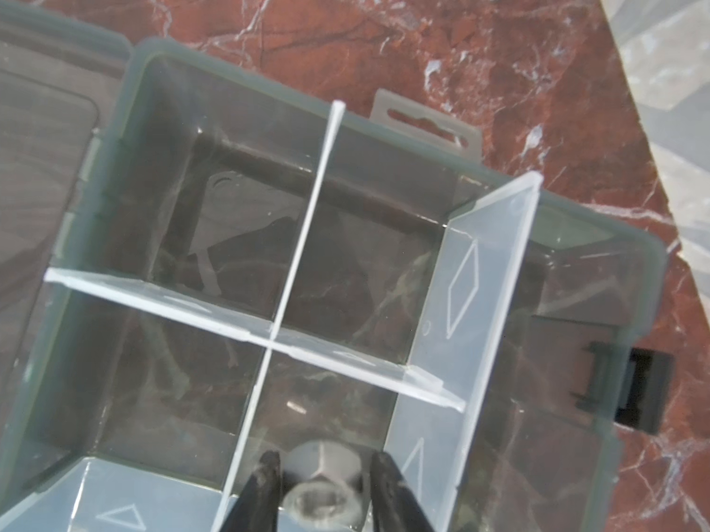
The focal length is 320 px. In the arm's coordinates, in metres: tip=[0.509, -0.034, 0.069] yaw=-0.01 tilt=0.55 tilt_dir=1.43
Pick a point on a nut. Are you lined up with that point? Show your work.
Nut: at (322, 494)
Going straight down, the gripper lands at: (319, 467)
Error right in the image ≈ 0.001 m
Error up in the image ≈ -0.005 m
Image right, in the arm's axes = (cos(yaw), sin(yaw)) = (cos(-0.01), sin(-0.01)) = (1.000, -0.010)
Image up, in the arm's axes = (-sin(yaw), cos(yaw)) = (0.010, 1.000)
Move = error right × image right + error up × image up = 0.001 × (1.000, -0.010) + (-0.005) × (0.010, 1.000) = (0.001, -0.005) m
Goal = tip + move = (0.509, -0.034) + (0.001, -0.005) = (0.510, -0.039) m
Distance to move = √(0.001² + (-0.005)²) = 0.005 m
Lined up (within 0.02 m)? 0.005 < 0.02, so yes
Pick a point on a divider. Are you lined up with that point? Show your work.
Divider: at (247, 416)
Going straight down, the gripper lands at: (319, 467)
Error right in the image ≈ -0.028 m
Error up in the image ≈ -0.002 m
Image right, in the arm's axes = (cos(yaw), sin(yaw)) = (cos(-0.01), sin(-0.01)) = (1.000, -0.010)
Image up, in the arm's axes = (-sin(yaw), cos(yaw)) = (0.010, 1.000)
Move = error right × image right + error up × image up = -0.028 × (1.000, -0.010) + (-0.002) × (0.010, 1.000) = (-0.028, -0.002) m
Goal = tip + move = (0.509, -0.034) + (-0.028, -0.002) = (0.481, -0.036) m
Distance to move = √((-0.028)² + (-0.002)²) = 0.028 m
Lined up (within 0.02 m)? 0.028 ≥ 0.02, so no
